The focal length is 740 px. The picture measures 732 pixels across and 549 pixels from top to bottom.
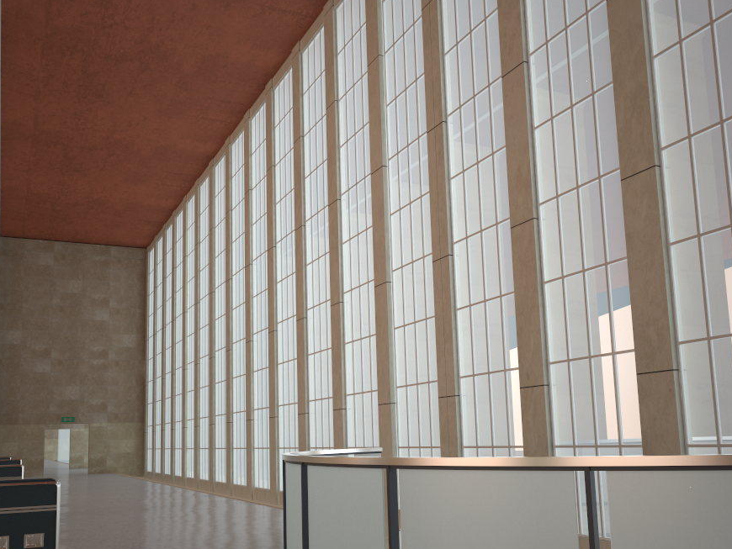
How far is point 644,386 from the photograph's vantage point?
12.6 metres

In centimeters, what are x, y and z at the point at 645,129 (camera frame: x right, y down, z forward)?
(486, -250, 1313)

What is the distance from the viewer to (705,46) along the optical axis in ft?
40.5

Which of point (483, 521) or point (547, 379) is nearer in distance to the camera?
point (483, 521)

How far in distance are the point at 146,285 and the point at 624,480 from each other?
55.5 meters

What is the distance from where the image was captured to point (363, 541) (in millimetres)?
8259

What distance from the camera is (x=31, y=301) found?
5473 centimetres

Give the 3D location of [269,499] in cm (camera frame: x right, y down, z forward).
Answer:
(-392, 915, 2964)

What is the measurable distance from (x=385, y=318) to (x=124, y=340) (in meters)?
40.5

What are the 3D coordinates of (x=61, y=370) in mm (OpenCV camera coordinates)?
(-22444, 7069, 54547)

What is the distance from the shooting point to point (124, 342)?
56943 millimetres

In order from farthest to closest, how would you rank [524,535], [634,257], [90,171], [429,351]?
[90,171]
[429,351]
[634,257]
[524,535]

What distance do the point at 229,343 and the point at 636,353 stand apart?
2601 centimetres

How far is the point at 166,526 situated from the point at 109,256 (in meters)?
43.3

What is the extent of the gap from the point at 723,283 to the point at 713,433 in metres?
2.34

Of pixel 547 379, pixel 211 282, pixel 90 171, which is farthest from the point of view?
pixel 90 171

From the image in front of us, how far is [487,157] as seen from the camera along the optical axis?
57.8 ft

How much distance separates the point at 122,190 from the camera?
45816 mm

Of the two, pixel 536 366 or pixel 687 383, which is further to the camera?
pixel 536 366

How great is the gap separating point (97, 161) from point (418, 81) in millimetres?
25711

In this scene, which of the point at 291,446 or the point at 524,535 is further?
the point at 291,446

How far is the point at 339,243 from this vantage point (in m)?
24.9

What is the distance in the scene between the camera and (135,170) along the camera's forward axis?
42599 mm
